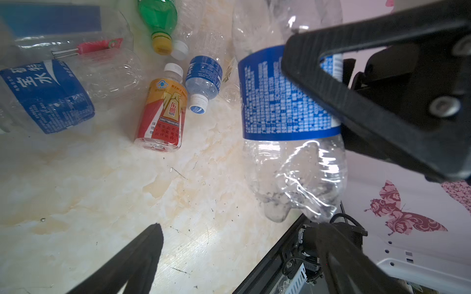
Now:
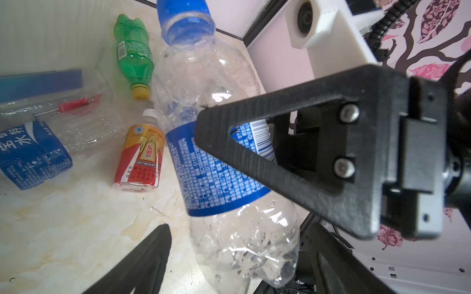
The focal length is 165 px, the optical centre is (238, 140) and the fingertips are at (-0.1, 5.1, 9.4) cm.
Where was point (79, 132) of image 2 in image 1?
[101, 78]
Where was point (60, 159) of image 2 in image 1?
[82, 105]
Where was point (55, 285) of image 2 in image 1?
[83, 229]
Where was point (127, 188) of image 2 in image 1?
[149, 145]
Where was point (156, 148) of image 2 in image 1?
[179, 107]
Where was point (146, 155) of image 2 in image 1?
[169, 112]
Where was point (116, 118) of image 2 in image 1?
[138, 69]
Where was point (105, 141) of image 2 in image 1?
[127, 92]
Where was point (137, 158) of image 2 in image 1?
[161, 115]
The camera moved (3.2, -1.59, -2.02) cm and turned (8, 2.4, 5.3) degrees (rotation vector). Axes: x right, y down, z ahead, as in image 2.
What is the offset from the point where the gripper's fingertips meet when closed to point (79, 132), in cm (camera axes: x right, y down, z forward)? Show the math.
In image 1: (101, 78)
Lens distortion: small, but non-square pixels can throw off triangulation
Depth by eye ≈ 20.7 cm
Right of the camera ≈ -20.1 cm
Down from the camera ≈ -0.8 cm
Offset = (right, down, depth) - fingertips = (-20.1, -0.8, 20.7) - (-0.1, 5.1, 9.4) = (-20.0, -5.9, 11.3) cm
Would closing now pinch that exact spot? no
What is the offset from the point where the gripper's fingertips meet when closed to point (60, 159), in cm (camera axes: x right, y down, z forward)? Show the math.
In image 1: (82, 105)
Lens distortion: small, but non-square pixels can throw off triangulation
Depth by eye ≈ 19.1 cm
Right of the camera ≈ -20.8 cm
Down from the camera ≈ 2.2 cm
Offset = (right, down, depth) - fingertips = (-20.8, 2.2, 19.1) - (-0.1, 5.1, 9.4) = (-20.7, -2.9, 9.7) cm
Would closing now pinch that exact spot? no
